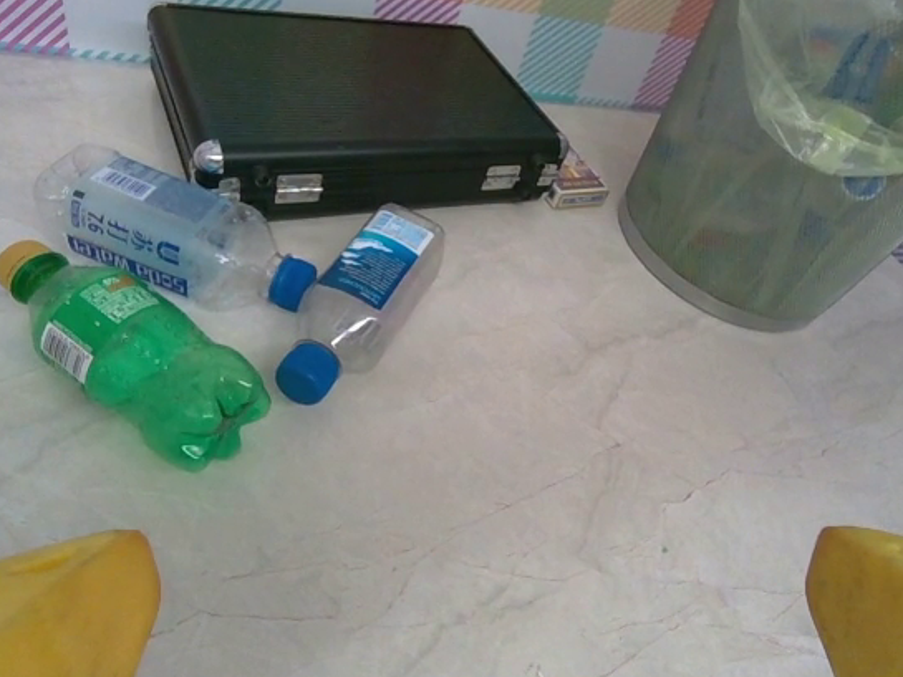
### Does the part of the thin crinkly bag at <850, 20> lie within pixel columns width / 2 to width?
yes

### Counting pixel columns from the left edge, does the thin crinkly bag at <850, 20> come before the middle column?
no

